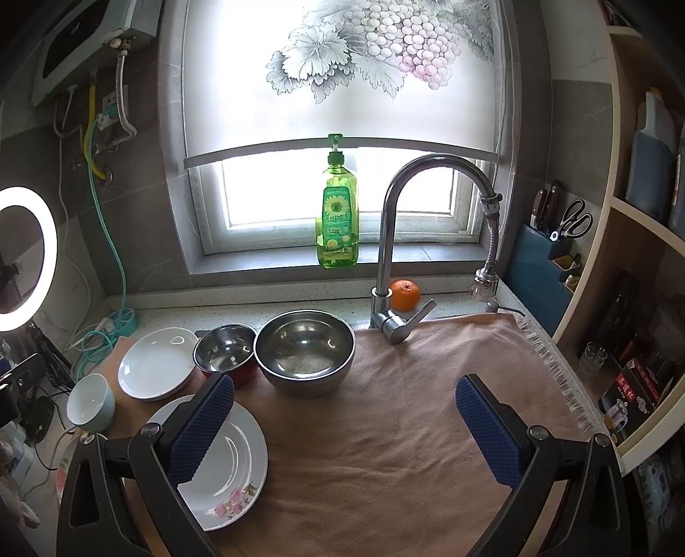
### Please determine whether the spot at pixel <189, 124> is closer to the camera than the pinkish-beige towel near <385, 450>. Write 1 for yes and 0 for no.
0

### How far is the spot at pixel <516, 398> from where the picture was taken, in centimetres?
32.5 cm

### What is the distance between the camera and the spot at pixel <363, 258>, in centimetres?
60.5 cm

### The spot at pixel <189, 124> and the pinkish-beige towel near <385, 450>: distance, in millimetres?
715 mm

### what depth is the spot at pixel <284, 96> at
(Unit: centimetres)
42.6 cm

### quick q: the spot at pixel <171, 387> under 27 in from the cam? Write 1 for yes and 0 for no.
1

